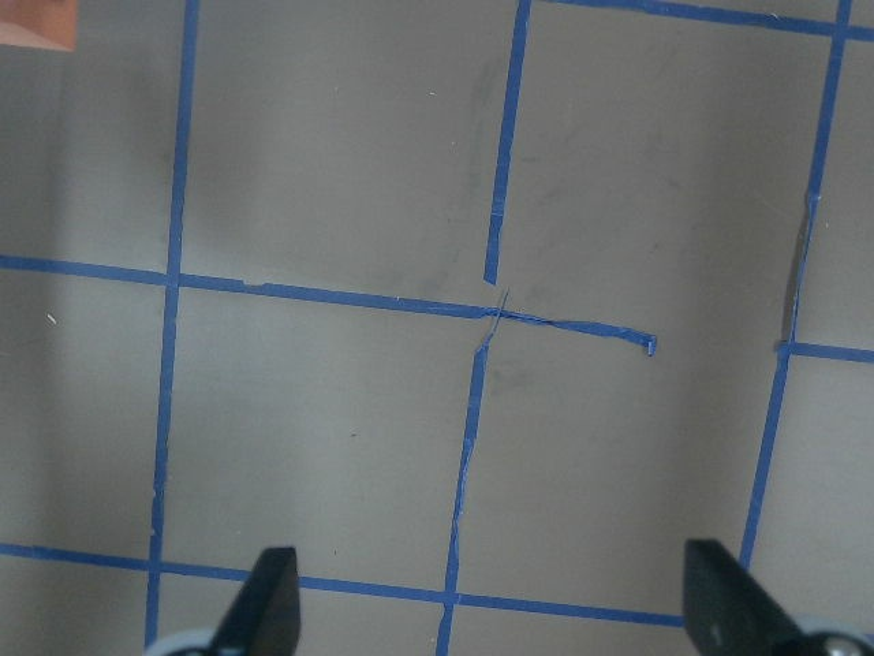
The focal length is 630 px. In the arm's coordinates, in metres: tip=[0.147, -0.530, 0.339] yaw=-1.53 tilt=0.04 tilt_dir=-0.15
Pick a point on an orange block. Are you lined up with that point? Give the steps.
Orange block: at (34, 23)
Spot straight below the gripper: (456, 376)
Offset right in the picture ~ -0.247 m
Offset up in the picture ~ 0.233 m
Picture right, in the arm's axes = (cos(yaw), sin(yaw)) = (cos(-1.53), sin(-1.53)) = (0.041, -0.999)
Picture up, in the arm's axes = (-sin(yaw), cos(yaw)) = (0.999, 0.041)
Move = offset right * picture right + offset up * picture up = -0.247 * (0.041, -0.999) + 0.233 * (0.999, 0.041) = (0.223, 0.256) m
New position = tip + move = (0.147, -0.530) + (0.223, 0.256) = (0.370, -0.274) m
Length of the move = sqrt(0.223**2 + 0.256**2) = 0.340 m
Lined up (within 0.02 m)? 0.340 >= 0.02, so no
